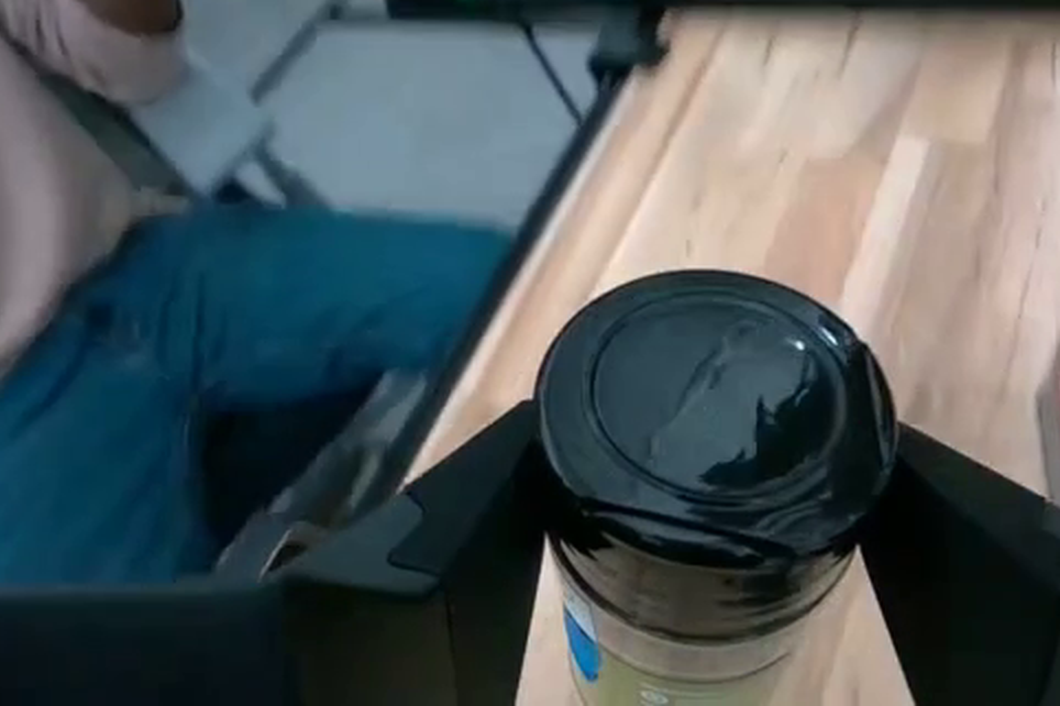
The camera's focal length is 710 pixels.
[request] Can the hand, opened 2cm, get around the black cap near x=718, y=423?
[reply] no
